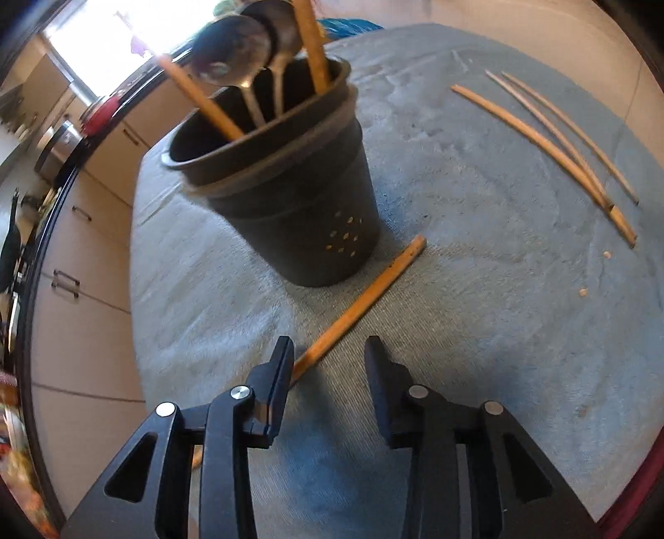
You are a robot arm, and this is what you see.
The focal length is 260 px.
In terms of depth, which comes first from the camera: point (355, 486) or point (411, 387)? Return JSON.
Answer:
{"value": "point (411, 387)"}
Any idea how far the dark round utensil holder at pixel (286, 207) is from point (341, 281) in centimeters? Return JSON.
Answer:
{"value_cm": 7}
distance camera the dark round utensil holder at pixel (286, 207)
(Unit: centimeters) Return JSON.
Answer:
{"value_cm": 9}
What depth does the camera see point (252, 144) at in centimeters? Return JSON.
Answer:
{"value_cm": 7}
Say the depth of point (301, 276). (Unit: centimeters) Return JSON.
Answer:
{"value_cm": 14}
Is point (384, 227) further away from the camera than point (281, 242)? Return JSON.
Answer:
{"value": true}
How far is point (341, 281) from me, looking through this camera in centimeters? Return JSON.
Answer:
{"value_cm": 15}
